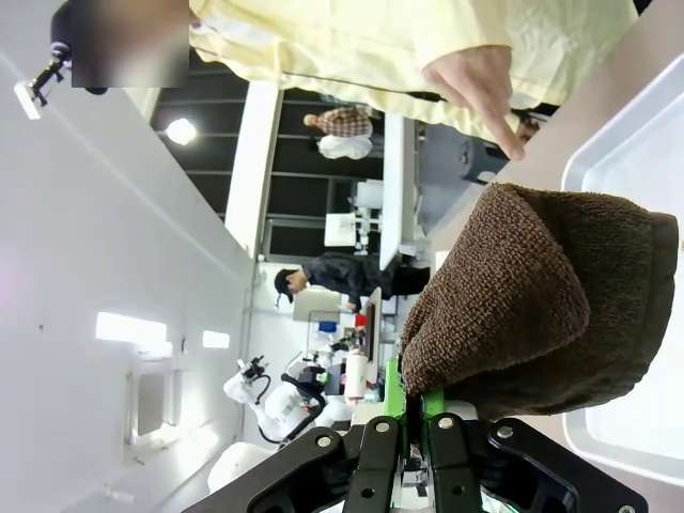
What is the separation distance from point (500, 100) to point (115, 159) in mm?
2490

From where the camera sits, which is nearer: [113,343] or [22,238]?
[22,238]

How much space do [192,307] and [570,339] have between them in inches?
160.70

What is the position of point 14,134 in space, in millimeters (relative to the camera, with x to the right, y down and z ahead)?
(-1400, -584, 1202)

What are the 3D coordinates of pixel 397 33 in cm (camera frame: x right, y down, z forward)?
(8.6, -33.4, 48.2)

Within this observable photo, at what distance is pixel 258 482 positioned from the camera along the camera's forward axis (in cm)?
8.2

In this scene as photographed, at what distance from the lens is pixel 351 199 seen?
6.147 meters

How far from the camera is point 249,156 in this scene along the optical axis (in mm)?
6303

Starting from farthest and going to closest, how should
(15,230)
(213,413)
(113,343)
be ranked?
1. (213,413)
2. (113,343)
3. (15,230)

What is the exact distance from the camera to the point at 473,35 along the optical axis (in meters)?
0.278

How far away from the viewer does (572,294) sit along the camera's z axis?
0.103m

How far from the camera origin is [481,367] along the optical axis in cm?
11.3

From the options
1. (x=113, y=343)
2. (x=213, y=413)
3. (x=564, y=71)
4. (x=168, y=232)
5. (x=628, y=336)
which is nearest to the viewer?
(x=628, y=336)

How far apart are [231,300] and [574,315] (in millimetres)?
5621

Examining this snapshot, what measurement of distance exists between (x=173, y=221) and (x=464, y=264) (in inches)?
137.58

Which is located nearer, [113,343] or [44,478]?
[44,478]

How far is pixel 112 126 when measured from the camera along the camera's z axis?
6.799 ft

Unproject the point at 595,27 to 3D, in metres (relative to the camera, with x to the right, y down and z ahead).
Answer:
(0.365, -0.339, 0.382)

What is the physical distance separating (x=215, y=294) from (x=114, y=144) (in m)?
2.744

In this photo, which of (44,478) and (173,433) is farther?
(173,433)

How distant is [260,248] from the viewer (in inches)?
262.08

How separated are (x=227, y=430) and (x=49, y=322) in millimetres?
3879

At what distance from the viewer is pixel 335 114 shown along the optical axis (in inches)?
193.99
